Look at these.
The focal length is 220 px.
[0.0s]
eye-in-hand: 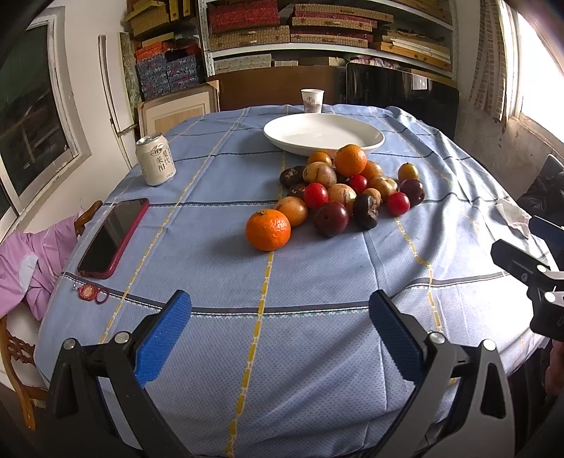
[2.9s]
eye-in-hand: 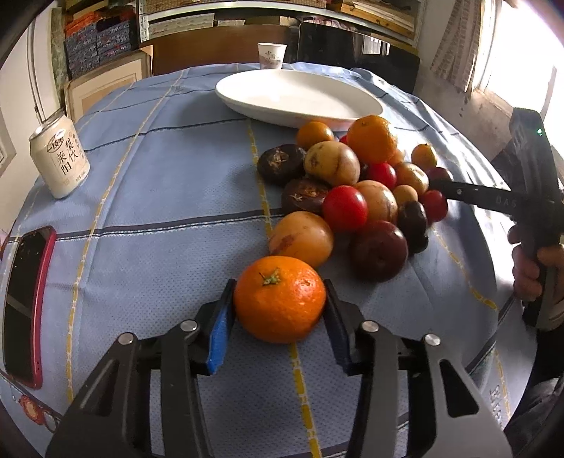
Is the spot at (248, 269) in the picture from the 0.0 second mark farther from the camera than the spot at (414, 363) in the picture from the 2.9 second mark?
yes
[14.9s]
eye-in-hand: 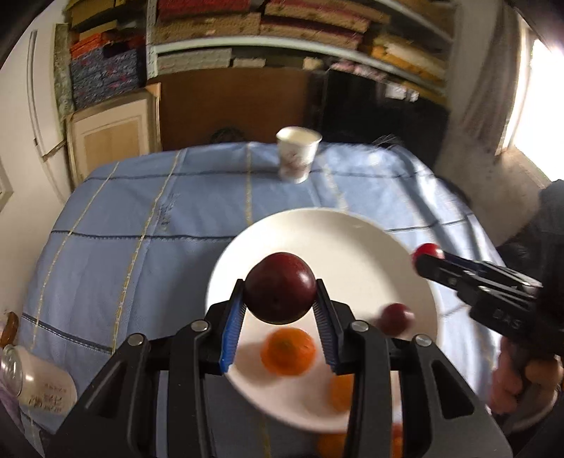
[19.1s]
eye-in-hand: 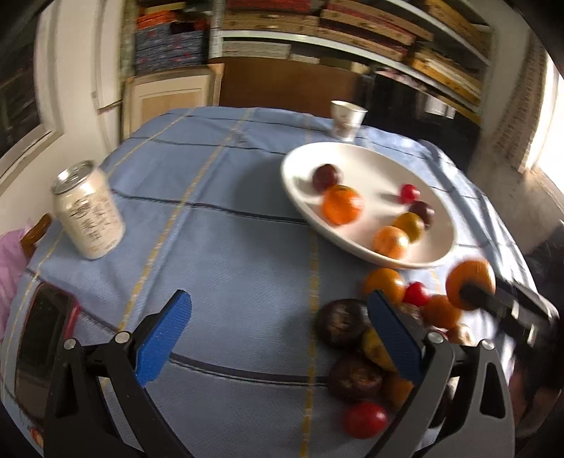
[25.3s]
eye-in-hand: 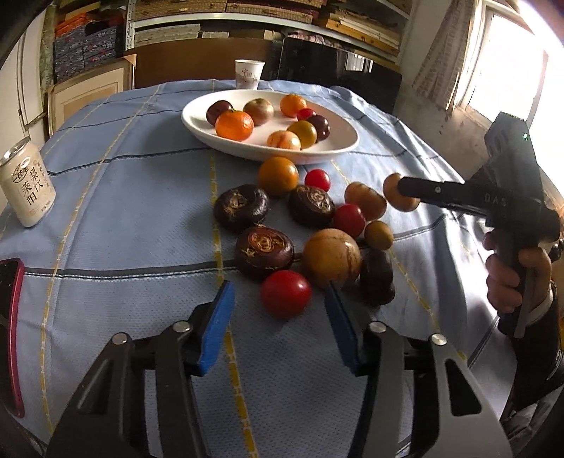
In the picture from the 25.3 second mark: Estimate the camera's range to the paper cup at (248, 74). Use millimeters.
411
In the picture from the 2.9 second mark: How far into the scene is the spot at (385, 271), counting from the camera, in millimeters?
118
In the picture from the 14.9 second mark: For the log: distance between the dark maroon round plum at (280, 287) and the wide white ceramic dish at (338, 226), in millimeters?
206
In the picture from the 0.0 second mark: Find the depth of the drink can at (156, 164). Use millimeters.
332
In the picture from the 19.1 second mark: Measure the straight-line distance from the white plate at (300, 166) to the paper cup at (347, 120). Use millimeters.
236
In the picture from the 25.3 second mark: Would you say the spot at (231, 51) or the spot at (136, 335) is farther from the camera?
spot at (231, 51)
